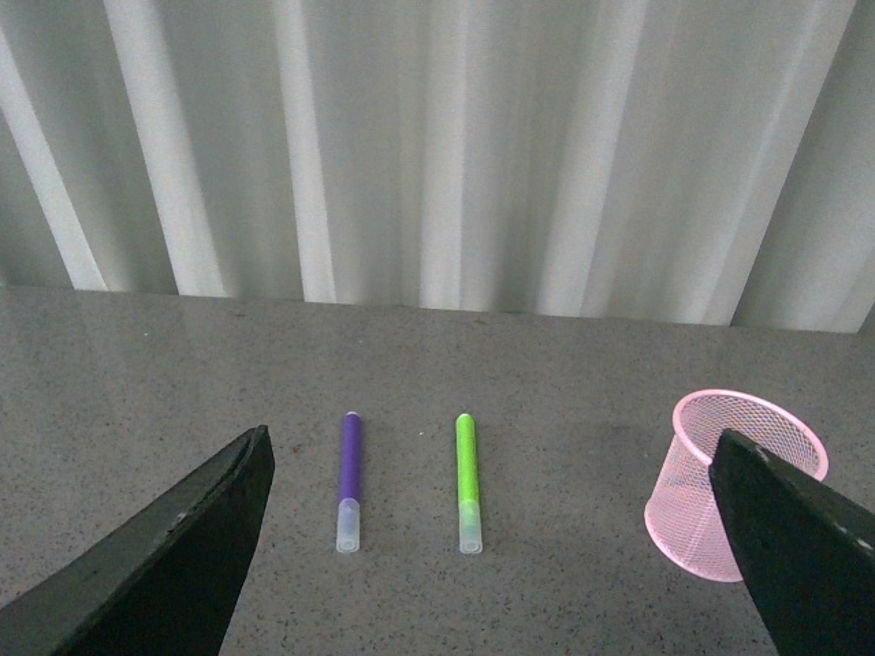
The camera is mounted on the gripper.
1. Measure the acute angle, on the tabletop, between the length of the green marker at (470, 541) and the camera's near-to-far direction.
1 degree
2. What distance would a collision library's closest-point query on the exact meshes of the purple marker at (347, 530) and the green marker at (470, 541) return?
70 millimetres
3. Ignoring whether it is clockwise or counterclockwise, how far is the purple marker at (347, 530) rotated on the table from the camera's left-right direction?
83 degrees
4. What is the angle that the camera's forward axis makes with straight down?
59 degrees
